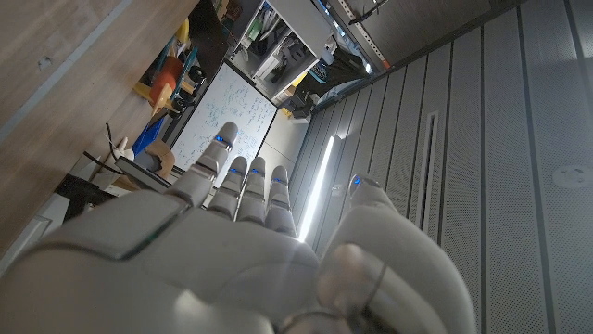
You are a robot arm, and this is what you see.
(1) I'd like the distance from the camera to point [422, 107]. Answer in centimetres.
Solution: 161.8 cm
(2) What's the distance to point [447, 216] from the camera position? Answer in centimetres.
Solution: 119.1 cm
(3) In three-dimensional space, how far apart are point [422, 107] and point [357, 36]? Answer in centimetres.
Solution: 81.2 cm
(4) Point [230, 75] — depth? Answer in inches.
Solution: 78.5 in
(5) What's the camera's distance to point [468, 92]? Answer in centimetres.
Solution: 138.6 cm
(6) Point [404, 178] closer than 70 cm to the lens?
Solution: no
